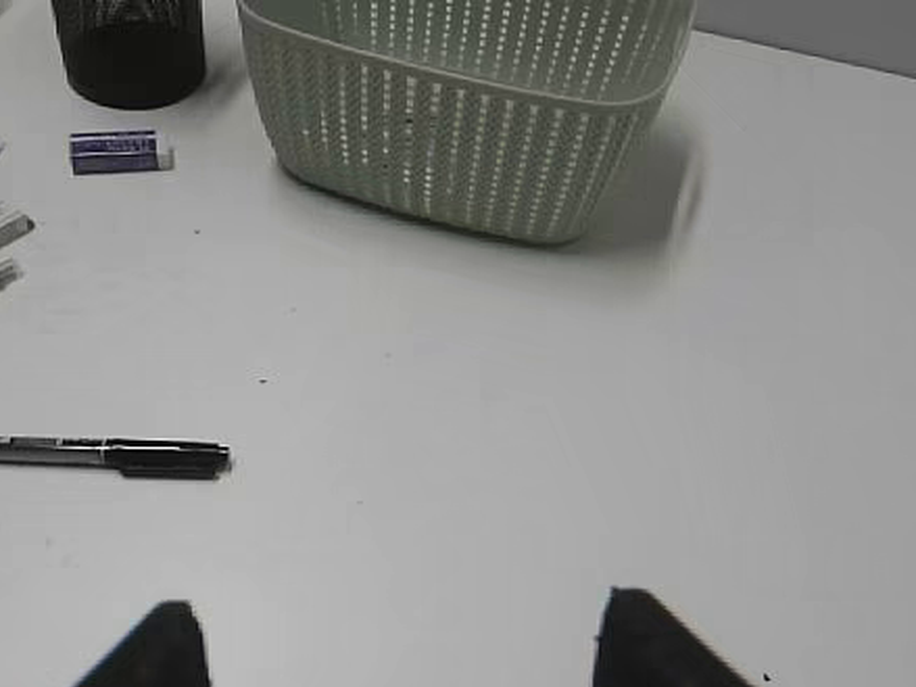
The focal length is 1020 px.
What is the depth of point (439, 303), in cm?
48.0
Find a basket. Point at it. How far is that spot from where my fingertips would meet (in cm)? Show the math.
Where the fingertips would meet: at (409, 677), depth ≈ 12.1 cm
Basket: at (489, 115), depth ≈ 45.0 cm
Ahead = object depth - fingertip depth = 45.0 - 12.1 = 32.9 cm
Right of the fingertips ≈ 3.2 cm
Down from the fingertips ≈ -17.7 cm
Distance = √(ahead² + right² + down²) = √(32.9² + 3.2² + (-17.7)²) = 37.5 cm
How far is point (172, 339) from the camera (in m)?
0.454
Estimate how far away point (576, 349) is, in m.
0.468
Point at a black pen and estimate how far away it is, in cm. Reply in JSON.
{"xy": [136, 458], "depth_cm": 40.7}
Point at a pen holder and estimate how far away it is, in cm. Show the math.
Position in the image: (132, 53)
Edges: (63, 54), (203, 54)
Span in the image = 203 - 63 = 140 px
True span ≈ 7.2 cm
Depth = focal length · true span / span in the image = 1020 · 7.2 / 140 = 52.5 cm
